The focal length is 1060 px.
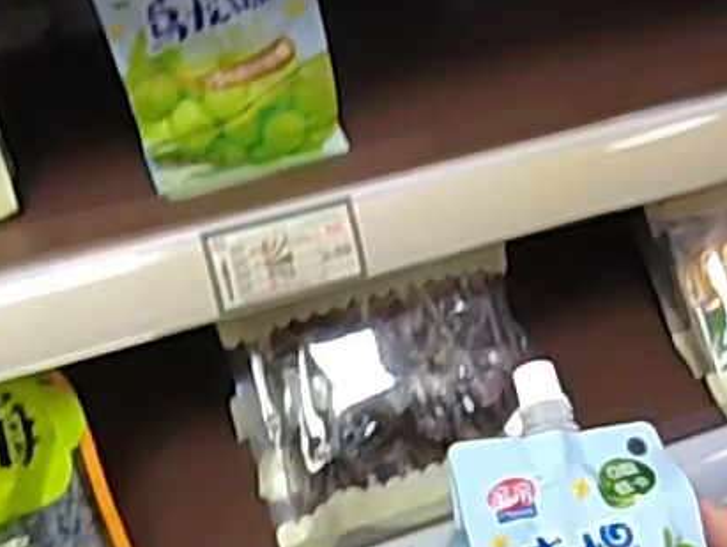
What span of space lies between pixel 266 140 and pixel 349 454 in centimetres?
15.0

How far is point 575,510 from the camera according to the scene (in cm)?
36.3

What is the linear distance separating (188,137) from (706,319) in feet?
0.991

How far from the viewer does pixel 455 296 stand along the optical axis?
1.753 ft

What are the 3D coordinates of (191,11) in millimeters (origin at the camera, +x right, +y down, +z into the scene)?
(-66, -102, 417)

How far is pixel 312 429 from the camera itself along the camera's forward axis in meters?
0.519

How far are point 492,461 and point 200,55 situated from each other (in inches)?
7.77

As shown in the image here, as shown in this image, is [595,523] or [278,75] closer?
[595,523]

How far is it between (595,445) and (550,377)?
2.9 cm

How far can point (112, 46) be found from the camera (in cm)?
41.6

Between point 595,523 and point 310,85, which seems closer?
point 595,523

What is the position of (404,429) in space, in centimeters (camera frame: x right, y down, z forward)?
(2.0, 7.5, 51.2)

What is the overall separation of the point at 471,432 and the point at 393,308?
0.071m

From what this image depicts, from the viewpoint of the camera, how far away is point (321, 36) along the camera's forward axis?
44.0 centimetres

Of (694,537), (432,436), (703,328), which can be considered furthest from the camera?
(703,328)

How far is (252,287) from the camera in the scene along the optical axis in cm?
44.0

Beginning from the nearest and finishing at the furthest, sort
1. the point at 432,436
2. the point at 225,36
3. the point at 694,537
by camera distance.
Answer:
the point at 694,537
the point at 225,36
the point at 432,436

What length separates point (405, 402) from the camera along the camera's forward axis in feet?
1.728

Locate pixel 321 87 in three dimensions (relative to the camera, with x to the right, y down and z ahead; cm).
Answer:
(-1.8, -7.9, 45.4)

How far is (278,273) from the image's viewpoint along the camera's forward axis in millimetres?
442

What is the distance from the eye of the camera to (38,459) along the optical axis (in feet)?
1.548

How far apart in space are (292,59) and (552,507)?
0.208 metres

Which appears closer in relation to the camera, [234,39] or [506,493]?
[506,493]
